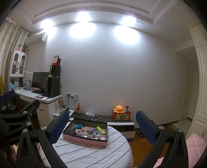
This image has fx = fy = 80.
Between the striped round worktop at pixel (90, 155) and the tray at pixel (84, 140), the nearer to the camera turns out to be the striped round worktop.
Between the tray at pixel (84, 140) and the blue toy at pixel (79, 125), the distance is 0.21 m.
The depth at the point at (136, 49) is 1.54 m.
The point at (112, 86) appears at a camera distance of 1.57 m.
